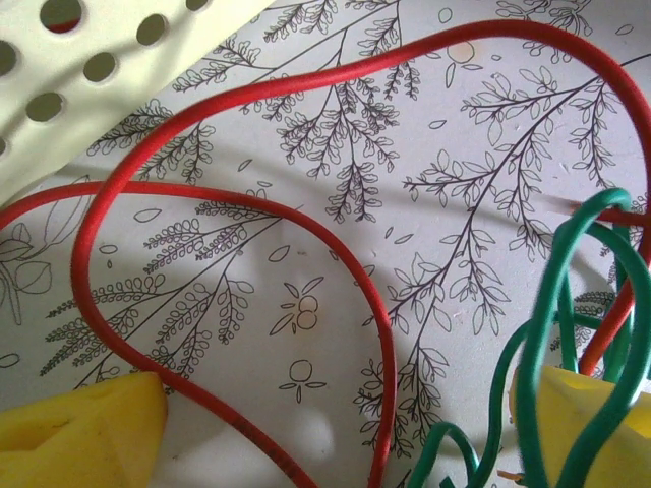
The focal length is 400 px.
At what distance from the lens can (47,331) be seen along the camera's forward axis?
9.7 centimetres

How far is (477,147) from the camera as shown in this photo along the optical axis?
0.12m

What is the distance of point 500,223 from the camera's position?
113mm

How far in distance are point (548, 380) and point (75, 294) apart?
0.11 metres

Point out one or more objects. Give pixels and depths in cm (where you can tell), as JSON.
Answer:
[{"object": "green cable", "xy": [556, 276]}, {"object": "table", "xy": [458, 133], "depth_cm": 11.8}]

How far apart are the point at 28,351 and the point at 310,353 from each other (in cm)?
6.9

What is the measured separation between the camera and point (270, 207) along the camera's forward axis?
108 millimetres

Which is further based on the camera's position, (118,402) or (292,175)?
(292,175)

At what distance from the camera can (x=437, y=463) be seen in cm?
9.7

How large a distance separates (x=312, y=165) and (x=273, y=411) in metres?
0.07

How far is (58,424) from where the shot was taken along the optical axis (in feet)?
0.24

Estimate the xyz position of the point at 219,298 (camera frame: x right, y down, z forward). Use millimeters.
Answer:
(-28, 14, 102)

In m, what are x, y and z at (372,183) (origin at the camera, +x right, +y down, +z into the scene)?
(0.012, -0.017, 0.113)

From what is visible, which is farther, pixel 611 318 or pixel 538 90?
pixel 538 90

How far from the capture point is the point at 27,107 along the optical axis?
0.08 m

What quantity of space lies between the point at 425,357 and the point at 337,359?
23 millimetres

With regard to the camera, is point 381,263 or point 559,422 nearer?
point 559,422

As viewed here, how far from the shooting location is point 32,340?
96 mm
